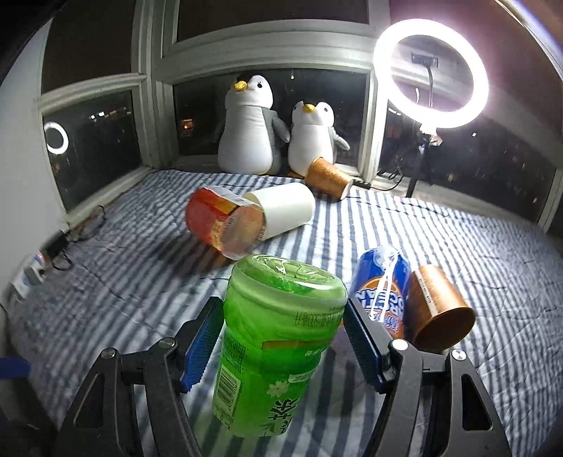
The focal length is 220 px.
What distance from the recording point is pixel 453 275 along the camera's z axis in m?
0.27

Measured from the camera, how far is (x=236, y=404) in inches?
3.97

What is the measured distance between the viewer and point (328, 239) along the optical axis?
33.6 cm

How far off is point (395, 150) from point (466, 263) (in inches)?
14.64

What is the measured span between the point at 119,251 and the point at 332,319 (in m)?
0.37

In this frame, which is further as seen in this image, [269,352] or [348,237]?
[348,237]

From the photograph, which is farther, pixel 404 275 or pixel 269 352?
pixel 404 275

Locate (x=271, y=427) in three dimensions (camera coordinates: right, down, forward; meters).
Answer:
(-0.007, 0.113, 0.098)

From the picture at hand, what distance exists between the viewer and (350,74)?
437mm

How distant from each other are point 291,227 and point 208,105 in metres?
0.57

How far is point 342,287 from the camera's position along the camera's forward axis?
4.10 inches

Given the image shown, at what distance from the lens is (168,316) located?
21.6 centimetres

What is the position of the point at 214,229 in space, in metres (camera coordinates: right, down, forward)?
(-0.083, -0.017, 0.257)

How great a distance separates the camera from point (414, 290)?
205 millimetres

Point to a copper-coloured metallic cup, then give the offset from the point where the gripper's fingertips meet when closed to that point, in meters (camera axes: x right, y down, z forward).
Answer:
(440, 309), offset (0.143, 0.024, 0.025)

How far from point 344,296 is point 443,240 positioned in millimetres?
370

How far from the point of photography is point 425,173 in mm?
540

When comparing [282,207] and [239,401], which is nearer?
[239,401]

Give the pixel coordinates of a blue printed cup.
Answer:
[383,291]
